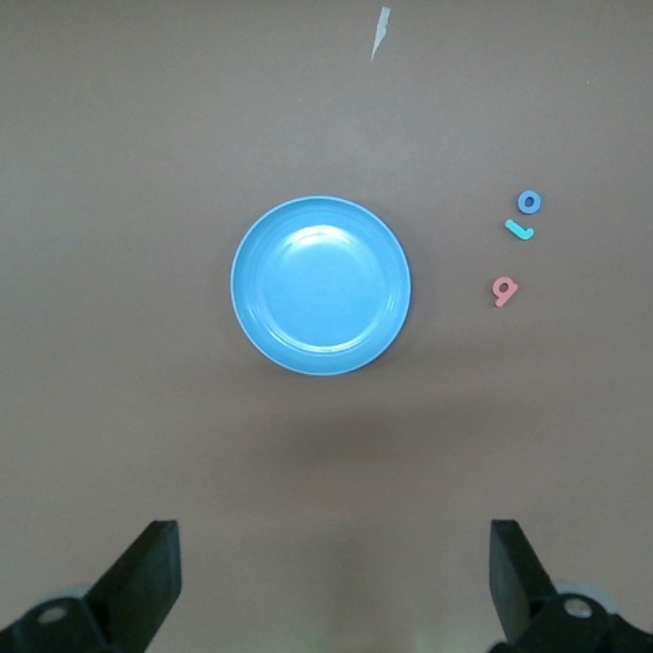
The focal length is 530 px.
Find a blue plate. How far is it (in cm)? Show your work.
Pixel: (319, 278)
Edge pixels: (231, 285), (410, 285)
Apparent size = 410 - 231 = 179 px
Physical size ≈ 19.7 cm
Distance from the camera = focal length * physical size / apparent size = 530 * 19.7 / 179 = 58.3 cm
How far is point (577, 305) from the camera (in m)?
0.607
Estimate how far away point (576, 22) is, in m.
0.552
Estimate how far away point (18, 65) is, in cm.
56.1
